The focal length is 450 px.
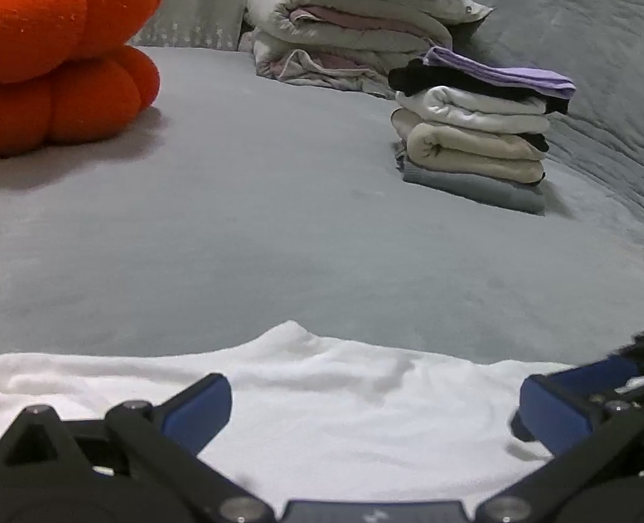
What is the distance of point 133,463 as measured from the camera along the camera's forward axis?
76mm

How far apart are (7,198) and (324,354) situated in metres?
0.310

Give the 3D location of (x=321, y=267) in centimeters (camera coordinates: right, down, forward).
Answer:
(-0.1, 0.4, 33.5)

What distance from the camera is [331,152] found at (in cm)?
60.2

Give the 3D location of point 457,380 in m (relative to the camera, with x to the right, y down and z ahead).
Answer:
(0.077, 0.068, 0.244)

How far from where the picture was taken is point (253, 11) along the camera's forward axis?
1189 millimetres

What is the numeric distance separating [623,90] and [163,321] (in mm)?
971

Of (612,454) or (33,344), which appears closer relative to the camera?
(612,454)

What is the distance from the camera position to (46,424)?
78 mm

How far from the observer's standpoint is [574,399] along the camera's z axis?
0.353 ft

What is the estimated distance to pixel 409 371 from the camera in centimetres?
24.4

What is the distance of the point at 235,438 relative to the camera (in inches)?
7.30

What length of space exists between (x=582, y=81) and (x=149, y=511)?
1099 millimetres

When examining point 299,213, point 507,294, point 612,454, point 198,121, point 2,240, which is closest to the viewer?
point 612,454

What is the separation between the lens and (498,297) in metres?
0.348

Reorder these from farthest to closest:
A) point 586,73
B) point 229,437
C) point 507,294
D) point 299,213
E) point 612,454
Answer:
point 586,73 → point 299,213 → point 507,294 → point 229,437 → point 612,454

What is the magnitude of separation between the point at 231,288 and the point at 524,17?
1163mm

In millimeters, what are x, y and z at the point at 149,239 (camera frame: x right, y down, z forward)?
(-128, -16, 319)

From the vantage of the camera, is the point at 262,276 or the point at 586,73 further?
the point at 586,73

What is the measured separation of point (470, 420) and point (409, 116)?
48.1 cm

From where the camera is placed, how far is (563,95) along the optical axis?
1.624 ft

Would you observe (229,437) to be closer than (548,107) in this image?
Yes

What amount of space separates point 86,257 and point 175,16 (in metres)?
2.264
